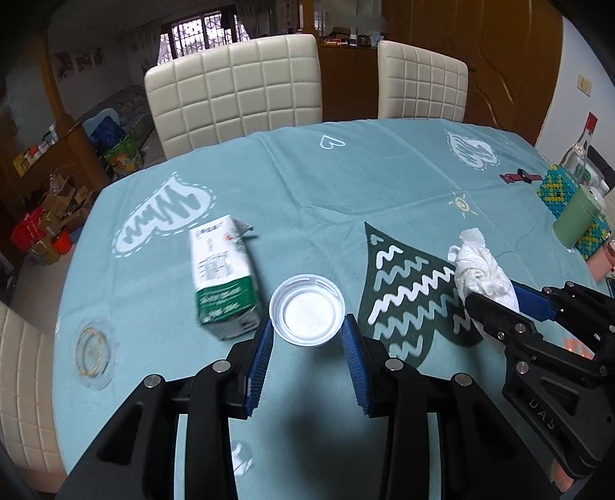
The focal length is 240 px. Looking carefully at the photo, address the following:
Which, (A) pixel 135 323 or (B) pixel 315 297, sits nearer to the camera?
(B) pixel 315 297

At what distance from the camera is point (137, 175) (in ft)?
1.153

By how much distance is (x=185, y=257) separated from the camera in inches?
9.14

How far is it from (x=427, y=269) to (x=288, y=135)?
32.3 cm

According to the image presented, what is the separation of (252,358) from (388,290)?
15.5 cm

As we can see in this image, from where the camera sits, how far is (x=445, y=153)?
1.172ft

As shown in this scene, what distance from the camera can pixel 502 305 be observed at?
0.329ft

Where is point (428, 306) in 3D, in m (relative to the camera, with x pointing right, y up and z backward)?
(0.110, -0.041, -0.193)

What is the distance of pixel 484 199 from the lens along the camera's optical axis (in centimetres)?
28.3

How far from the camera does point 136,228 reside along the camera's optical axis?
0.265 metres

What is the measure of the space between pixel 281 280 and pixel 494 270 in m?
0.175

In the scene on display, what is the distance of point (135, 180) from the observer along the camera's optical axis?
1.122 ft

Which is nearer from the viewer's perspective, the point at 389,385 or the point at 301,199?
the point at 389,385

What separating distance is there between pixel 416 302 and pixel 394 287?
0.085 ft

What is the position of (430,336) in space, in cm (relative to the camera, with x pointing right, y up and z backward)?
(10.6, -6.5, -17.7)

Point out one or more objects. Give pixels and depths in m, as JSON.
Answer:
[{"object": "green-and-white carton", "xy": [223, 277], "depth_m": 0.171}, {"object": "round table", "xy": [346, 181], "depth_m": 0.296}, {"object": "white plastic lid", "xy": [306, 310], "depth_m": 0.126}]

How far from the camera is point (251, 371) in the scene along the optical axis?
7.5 centimetres

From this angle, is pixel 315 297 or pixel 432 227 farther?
pixel 432 227
